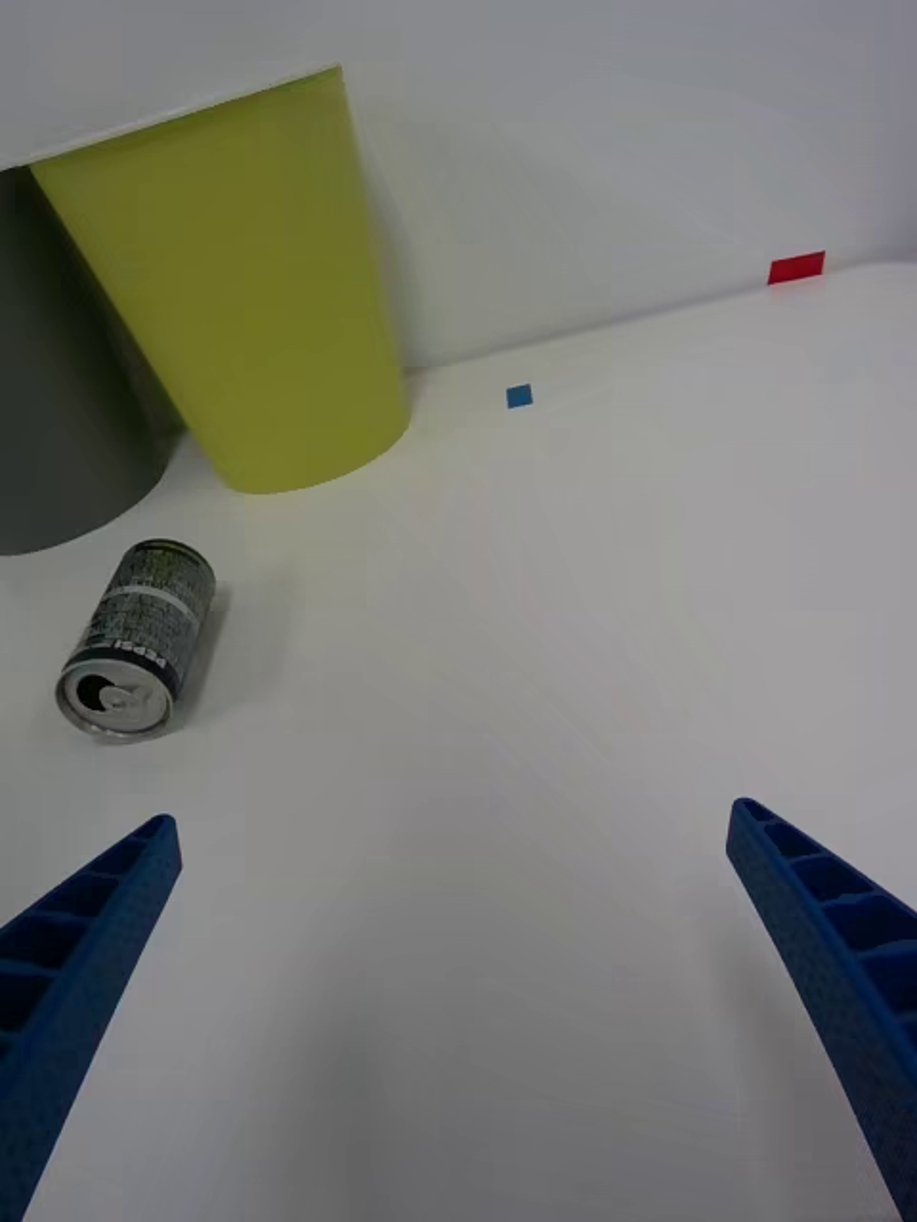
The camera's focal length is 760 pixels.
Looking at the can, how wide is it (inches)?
around 2.1 in

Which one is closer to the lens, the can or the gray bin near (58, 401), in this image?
the can

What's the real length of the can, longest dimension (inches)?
around 4.4 in

